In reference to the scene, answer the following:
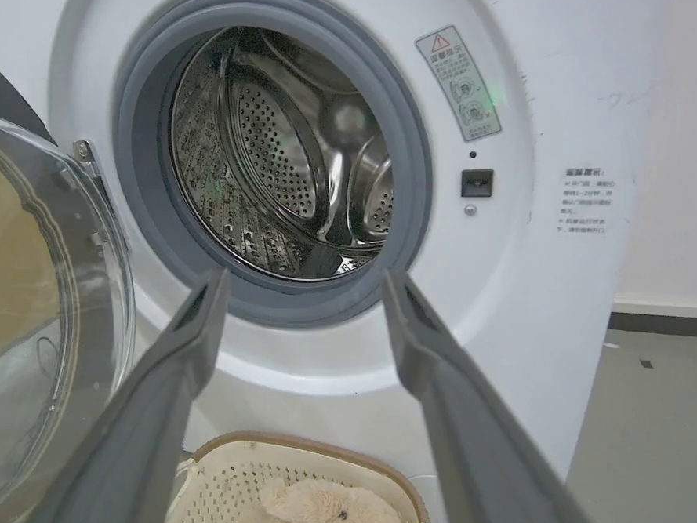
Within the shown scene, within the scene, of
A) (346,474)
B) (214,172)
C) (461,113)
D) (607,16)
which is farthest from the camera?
(214,172)

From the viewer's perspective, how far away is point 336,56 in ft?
0.943

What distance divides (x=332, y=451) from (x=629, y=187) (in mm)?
405

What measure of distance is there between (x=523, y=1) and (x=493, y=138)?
0.279 ft

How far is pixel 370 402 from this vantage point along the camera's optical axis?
431mm

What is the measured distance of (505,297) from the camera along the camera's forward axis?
13.01 inches

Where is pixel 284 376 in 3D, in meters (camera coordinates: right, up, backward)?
(-0.080, -0.143, -0.473)

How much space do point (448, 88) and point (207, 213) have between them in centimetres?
41.0

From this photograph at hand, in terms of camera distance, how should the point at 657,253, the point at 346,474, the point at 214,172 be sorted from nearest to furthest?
1. the point at 346,474
2. the point at 214,172
3. the point at 657,253

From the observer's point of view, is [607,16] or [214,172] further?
[214,172]

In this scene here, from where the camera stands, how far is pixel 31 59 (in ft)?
1.146

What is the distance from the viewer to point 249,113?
0.653 meters

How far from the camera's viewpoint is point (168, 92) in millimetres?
383

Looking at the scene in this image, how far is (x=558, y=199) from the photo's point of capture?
0.282 meters

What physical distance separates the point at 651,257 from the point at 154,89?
885 millimetres

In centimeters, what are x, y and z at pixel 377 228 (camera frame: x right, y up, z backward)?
(5.2, 6.2, -73.7)

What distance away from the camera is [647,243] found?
30.46 inches

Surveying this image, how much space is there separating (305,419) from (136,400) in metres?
0.449

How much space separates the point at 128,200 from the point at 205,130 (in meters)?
0.240

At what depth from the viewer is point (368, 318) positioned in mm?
401

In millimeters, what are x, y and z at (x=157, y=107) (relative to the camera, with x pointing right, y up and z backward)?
(-203, 165, -386)

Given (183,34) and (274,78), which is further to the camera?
(274,78)

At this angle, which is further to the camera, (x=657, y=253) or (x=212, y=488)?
(x=657, y=253)
